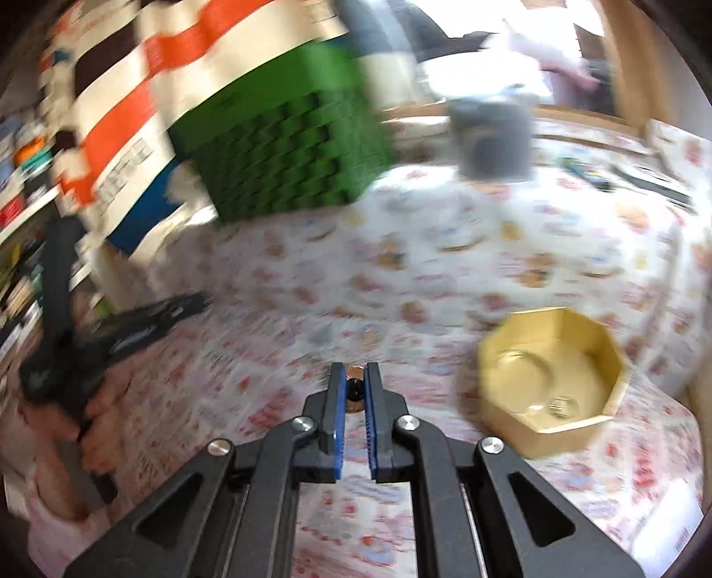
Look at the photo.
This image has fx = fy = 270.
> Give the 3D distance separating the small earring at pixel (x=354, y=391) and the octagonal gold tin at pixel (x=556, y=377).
around 18.0 cm
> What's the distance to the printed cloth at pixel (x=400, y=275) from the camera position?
around 25.0 cm
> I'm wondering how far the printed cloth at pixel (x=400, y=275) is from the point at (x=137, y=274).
around 59.3 cm
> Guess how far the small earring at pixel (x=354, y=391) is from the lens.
around 11.4 cm
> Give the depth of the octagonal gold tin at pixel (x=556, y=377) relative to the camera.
around 17.4 cm
